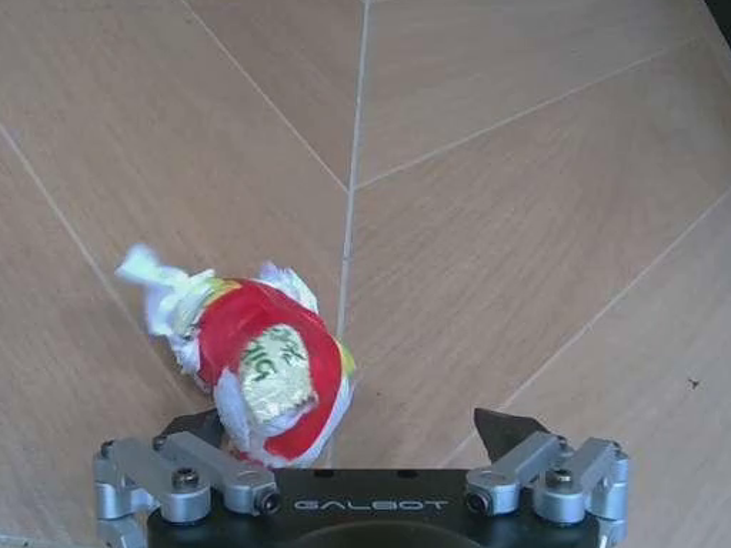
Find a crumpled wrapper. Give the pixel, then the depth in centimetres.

(253, 360), 18.1 cm

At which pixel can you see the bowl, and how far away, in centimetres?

bowl not found

